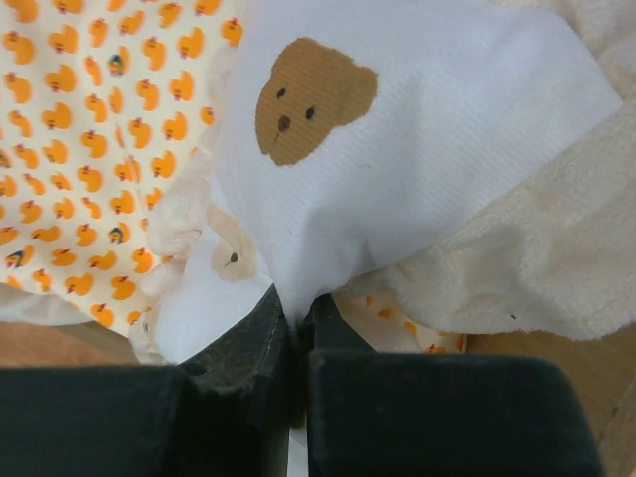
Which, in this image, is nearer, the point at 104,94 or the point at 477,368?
the point at 477,368

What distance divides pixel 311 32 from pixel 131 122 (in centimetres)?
16.3

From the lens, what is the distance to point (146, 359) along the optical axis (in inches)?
10.24

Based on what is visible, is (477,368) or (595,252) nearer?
(477,368)

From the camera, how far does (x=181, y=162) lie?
233 millimetres

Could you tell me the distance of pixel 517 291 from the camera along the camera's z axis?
11.9 centimetres

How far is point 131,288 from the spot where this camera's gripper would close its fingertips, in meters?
0.16

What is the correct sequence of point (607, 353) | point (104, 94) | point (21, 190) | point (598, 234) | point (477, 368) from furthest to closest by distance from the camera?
point (21, 190), point (104, 94), point (607, 353), point (598, 234), point (477, 368)

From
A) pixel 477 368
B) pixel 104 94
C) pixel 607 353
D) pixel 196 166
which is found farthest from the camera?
pixel 104 94

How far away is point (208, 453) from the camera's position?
0.160 feet

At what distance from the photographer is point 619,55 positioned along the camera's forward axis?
109mm

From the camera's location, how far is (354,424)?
31mm

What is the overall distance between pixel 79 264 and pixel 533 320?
0.26 m

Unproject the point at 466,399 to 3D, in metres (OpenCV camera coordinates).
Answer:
(0.011, 0.012, 0.032)

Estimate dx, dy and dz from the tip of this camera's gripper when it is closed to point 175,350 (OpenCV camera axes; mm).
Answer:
(-52, 28, 24)

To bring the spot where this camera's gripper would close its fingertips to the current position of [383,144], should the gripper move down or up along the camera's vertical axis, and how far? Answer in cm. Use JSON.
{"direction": "up", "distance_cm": 4.2}

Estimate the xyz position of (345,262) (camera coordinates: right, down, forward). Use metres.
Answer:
(0.008, 0.007, 0.122)

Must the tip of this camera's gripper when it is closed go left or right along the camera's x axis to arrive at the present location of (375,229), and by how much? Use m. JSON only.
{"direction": "right", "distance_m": 0.022}

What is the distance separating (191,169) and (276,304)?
0.13 metres

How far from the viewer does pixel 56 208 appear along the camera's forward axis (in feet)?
0.93

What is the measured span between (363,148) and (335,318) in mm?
44

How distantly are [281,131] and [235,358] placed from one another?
0.07m

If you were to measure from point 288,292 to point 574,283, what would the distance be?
7.6 centimetres

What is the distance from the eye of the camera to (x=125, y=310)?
261mm

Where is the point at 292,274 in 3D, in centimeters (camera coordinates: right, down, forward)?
(-0.7, 1.0, 11.5)

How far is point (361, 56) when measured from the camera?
0.11 m

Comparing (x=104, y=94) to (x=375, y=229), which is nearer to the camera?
(x=375, y=229)
